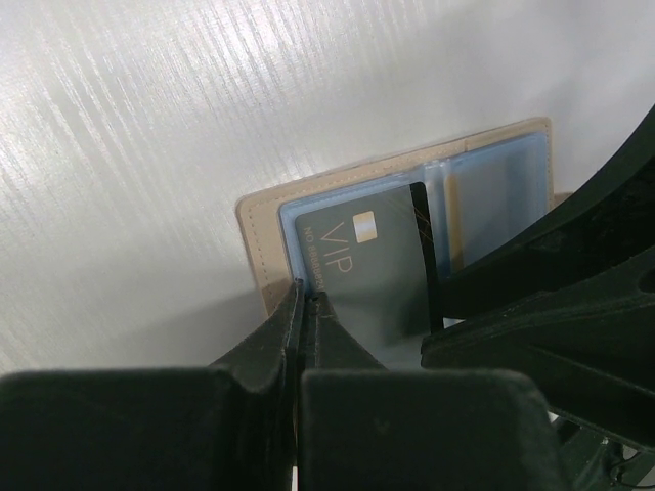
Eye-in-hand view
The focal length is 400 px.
(1) Between pixel (x=460, y=258) and pixel (x=607, y=247), what's closest to the camera?
Solution: pixel (x=607, y=247)
(2) If I drew a straight line from the black card marked VIP at (x=381, y=268) to pixel (x=556, y=281), how long would it be? In m, please. No need to be exact. Leave out the unit.
Solution: 0.07
(3) Pixel (x=219, y=102) and the black card marked VIP at (x=381, y=268): which is further from the camera?
Solution: black card marked VIP at (x=381, y=268)
(4) what depth is pixel (x=366, y=225) at
In m, please. No need to be exact. Leave out the unit.
Solution: 0.15
(5) Any idea how far pixel (x=460, y=258) is from pixel (x=607, y=247)? In m, please. No need to be exact. Leave out the unit.
Solution: 0.06
